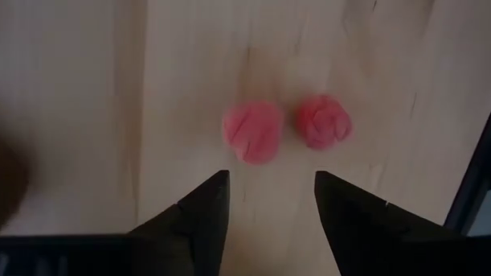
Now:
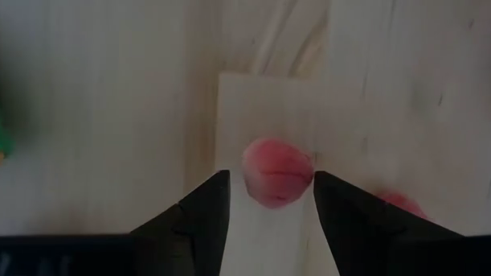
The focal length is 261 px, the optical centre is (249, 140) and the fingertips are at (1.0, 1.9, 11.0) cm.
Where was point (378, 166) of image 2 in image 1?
[305, 69]
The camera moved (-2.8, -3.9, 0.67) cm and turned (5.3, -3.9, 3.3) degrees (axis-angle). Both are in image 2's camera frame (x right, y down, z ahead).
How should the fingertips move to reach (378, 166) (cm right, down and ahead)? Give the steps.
Match in image 1: (305, 69)
Lens distortion: small
Without the rotation = (305, 69) rotated by (-5.3, 3.9, -3.3) degrees = (319, 90)
Shift in y = 90 - 166 = -76 px
Pixels from centre = 90 - 140 = -50 px
Depth = (focal length · move down - pixels from centre · move ahead) / shift = (261 · (-3.9) - (-50) · 0.67) / (-76) = (-1017.9 - (-33.5)) / (-76) = -984.4 / (-76) = 13.0 cm
Right of the camera = (x - centre x) · depth / focal length = (378 - 249) · 13.0 / 261 = 6.4 cm
Down from the camera = (y - centre y) · depth / focal length = (166 - 140) · 13.0 / 261 = 1.3 cm
Offset = (right, down, depth) - fingertips = (6.4, 1.3, 13.0) - (1.0, 1.9, 11.0) = (5.4, -0.6, 2.0) cm
Between the fingers? no
